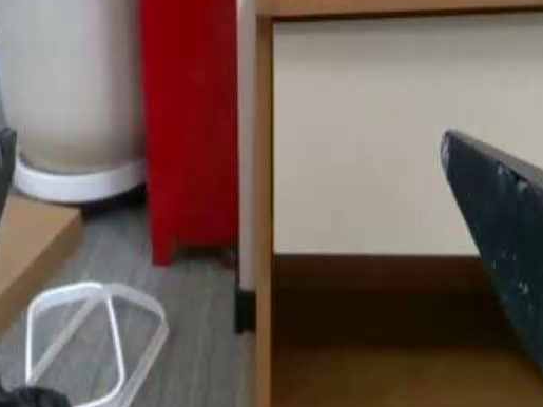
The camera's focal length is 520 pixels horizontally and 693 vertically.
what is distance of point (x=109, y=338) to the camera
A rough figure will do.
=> The z-distance from the camera to point (x=109, y=338) is 804 mm.
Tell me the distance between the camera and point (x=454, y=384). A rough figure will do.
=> Point (x=454, y=384) appears at a camera distance of 678 mm.
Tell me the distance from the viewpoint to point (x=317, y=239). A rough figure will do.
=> The z-distance from the camera to point (x=317, y=239) is 436 mm.
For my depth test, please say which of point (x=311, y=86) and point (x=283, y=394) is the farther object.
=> Comparing point (x=311, y=86) with point (x=283, y=394), the object at greater depth is point (x=283, y=394).
